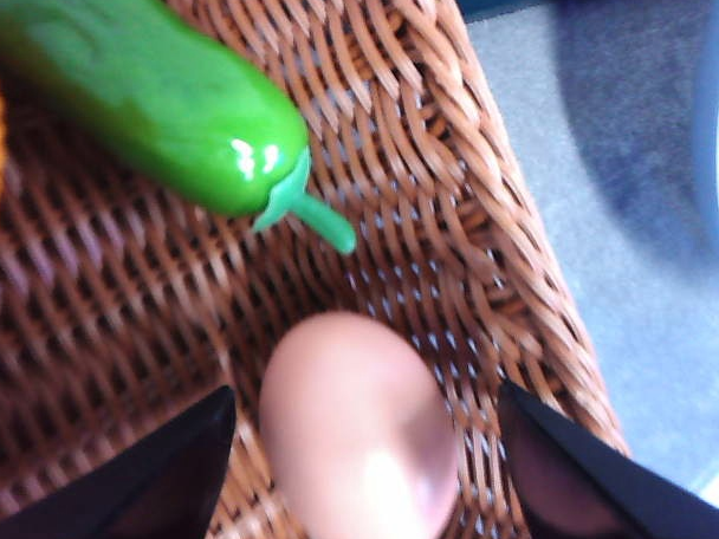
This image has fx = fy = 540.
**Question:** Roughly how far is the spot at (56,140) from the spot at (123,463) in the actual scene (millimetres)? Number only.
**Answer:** 76

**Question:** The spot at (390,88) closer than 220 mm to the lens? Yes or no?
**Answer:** yes

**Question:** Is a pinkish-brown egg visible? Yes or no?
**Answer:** yes

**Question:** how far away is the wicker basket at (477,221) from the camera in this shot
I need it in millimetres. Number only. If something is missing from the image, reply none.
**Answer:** 117

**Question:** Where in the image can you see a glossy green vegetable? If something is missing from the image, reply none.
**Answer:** (148,91)

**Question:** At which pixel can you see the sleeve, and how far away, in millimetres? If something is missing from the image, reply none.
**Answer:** none

